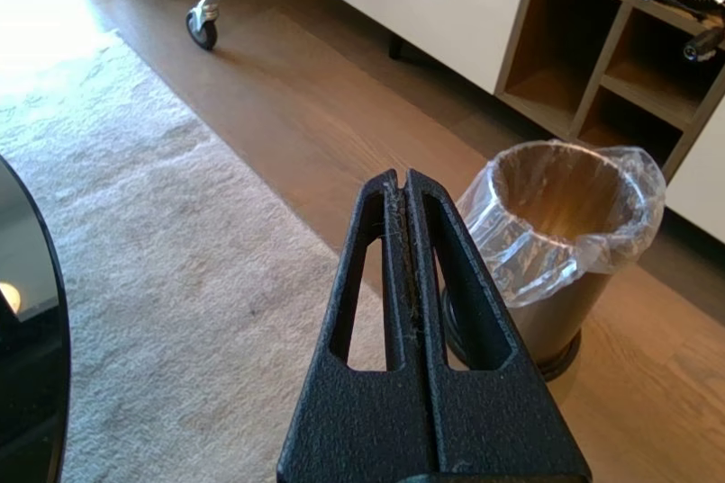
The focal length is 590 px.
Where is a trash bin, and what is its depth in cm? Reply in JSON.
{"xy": [560, 205], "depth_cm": 86.4}
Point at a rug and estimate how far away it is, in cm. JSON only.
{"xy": [195, 265], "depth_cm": 101.5}
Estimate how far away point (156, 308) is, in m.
0.952
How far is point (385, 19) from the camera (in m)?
1.411
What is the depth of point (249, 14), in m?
1.626
